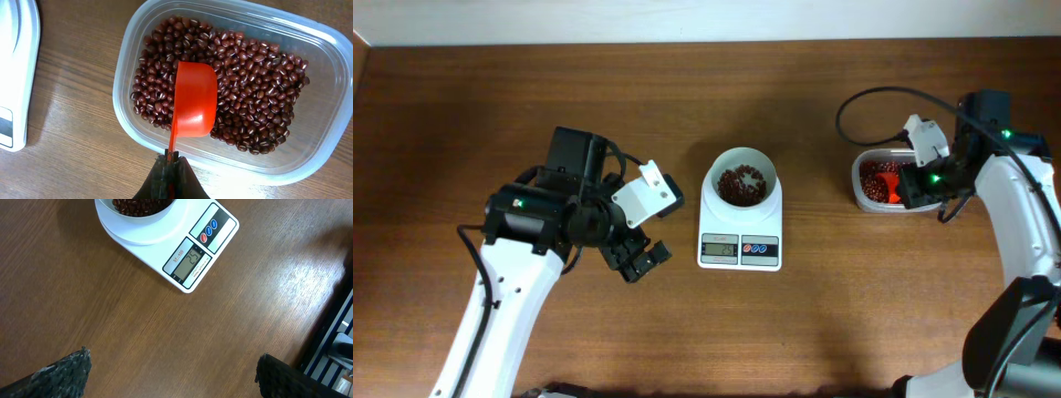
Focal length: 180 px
(1) Does aligning the hand with the scale at column 192, row 257 involve moving right? Return JSON.
Solution: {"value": true}
(2) How far back from the lens is the scale at column 192, row 257? (in inches) Return JSON.
Solution: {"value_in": 11.5}
